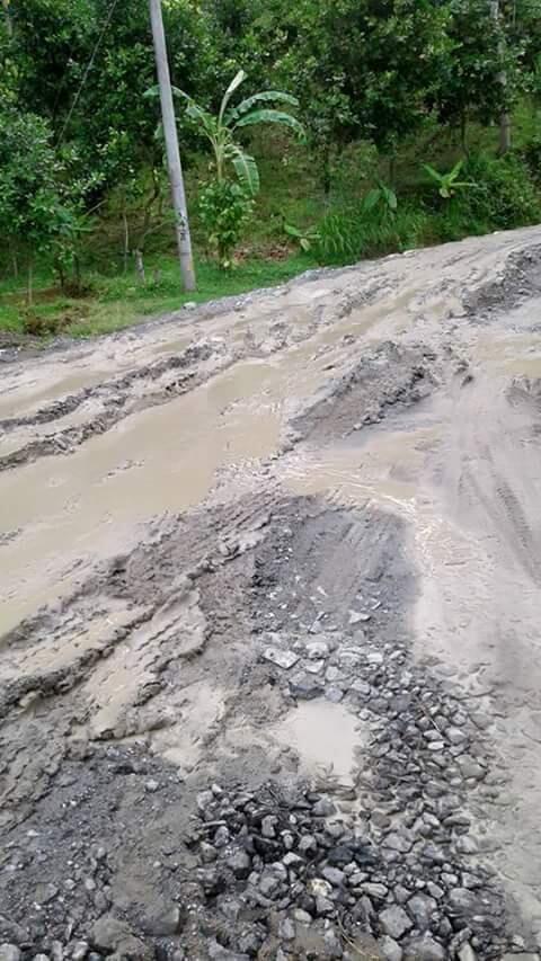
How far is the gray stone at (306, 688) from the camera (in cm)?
380.3
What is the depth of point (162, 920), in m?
2.643
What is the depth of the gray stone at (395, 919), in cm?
265.8
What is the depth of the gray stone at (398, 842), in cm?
295.3
